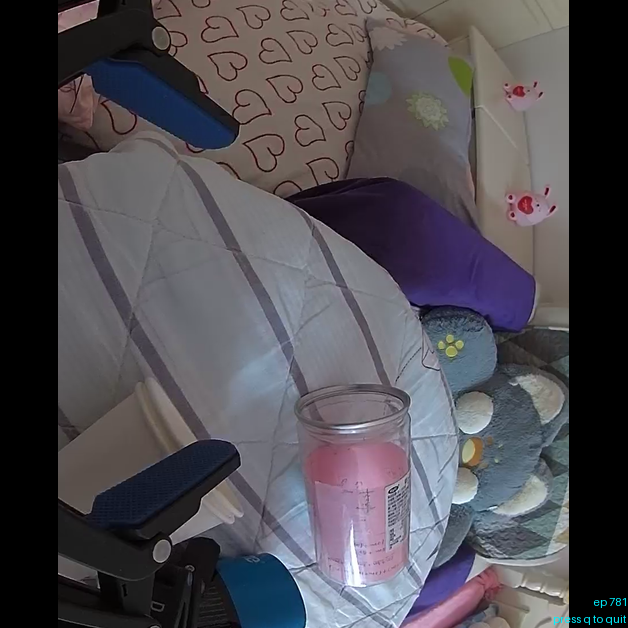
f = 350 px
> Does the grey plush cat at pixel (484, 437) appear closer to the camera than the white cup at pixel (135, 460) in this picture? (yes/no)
no
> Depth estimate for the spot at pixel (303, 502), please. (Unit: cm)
22.3cm
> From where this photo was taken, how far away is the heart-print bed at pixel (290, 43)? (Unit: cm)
68.8cm
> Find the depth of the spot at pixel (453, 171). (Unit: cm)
77.8cm
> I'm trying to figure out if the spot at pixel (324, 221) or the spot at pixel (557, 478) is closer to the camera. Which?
the spot at pixel (324, 221)
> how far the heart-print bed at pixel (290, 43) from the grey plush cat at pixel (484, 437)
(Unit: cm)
106.0cm
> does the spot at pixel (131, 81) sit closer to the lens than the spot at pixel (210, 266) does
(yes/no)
yes
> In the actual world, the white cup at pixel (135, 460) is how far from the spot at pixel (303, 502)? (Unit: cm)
14.7cm
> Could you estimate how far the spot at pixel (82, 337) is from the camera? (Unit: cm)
14.4cm
